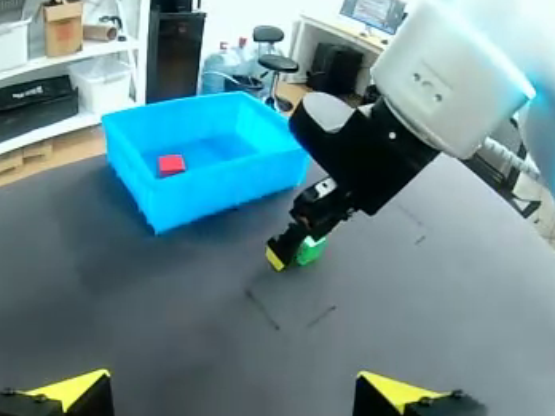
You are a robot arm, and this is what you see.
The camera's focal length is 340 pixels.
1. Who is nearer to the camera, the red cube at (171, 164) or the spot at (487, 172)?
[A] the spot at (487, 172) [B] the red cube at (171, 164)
B
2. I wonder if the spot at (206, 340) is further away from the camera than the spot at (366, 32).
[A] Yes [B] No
B
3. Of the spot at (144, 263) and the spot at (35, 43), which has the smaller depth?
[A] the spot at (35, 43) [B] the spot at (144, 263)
B
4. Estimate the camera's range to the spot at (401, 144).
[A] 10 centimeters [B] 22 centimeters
B
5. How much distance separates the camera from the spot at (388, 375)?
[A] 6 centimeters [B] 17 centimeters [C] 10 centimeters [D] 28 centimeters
D
